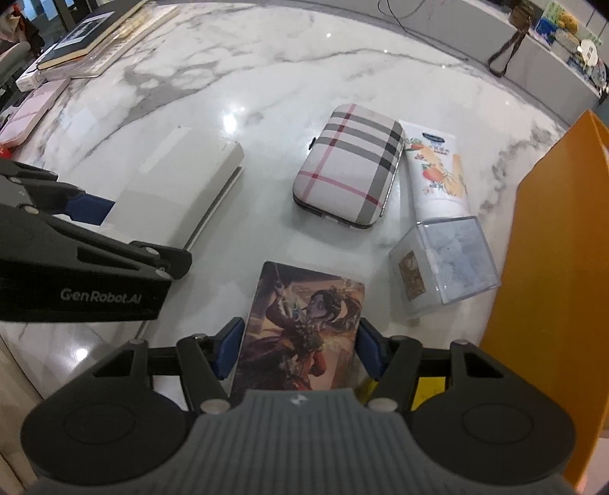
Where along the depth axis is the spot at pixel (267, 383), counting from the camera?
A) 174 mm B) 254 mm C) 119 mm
C)
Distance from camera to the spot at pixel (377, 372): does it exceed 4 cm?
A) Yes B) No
A)
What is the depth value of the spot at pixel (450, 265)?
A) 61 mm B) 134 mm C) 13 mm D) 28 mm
B)
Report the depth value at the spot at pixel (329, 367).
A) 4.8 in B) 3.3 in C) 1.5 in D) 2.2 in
A)
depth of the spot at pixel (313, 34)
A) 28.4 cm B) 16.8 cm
A)
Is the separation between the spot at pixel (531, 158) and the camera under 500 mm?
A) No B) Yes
B)
